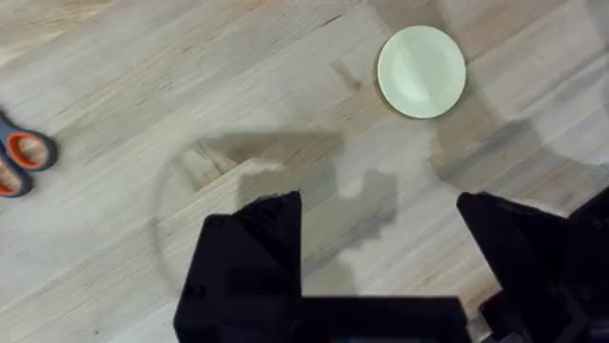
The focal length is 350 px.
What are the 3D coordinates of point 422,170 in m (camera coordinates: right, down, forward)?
(0.153, -0.006, 0.440)

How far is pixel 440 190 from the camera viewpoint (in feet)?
1.453

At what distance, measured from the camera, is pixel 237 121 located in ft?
1.352

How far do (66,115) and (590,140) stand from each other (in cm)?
66.0

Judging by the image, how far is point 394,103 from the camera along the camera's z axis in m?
0.428

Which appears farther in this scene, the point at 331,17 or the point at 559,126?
the point at 559,126

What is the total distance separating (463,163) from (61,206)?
48.5 centimetres

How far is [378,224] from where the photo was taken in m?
0.433

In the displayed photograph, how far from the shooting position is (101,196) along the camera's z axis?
15.53 inches

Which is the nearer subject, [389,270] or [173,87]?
[173,87]

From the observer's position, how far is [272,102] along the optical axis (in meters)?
0.417

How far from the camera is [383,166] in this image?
43.4cm

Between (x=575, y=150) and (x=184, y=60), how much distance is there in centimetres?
51.8

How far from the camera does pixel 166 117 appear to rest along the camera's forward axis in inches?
15.85

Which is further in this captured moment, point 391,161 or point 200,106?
point 391,161

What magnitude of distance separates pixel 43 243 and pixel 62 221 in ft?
0.103

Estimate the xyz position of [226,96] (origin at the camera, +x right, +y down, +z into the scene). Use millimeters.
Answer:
(-89, -93, 411)

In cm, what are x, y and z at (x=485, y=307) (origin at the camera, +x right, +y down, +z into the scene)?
(23.6, 17.0, 44.5)

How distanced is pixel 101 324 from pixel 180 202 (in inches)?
6.43

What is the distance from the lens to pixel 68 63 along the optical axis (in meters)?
0.390

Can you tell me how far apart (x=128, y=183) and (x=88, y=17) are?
19.3 centimetres
